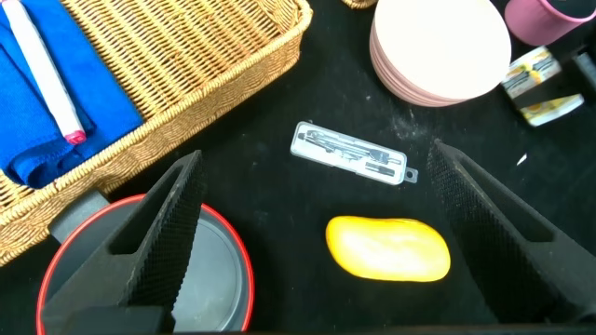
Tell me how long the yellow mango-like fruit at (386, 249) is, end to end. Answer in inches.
4.4 in
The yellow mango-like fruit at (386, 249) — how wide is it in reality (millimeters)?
54 mm
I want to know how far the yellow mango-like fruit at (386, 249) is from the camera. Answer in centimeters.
26.7 cm
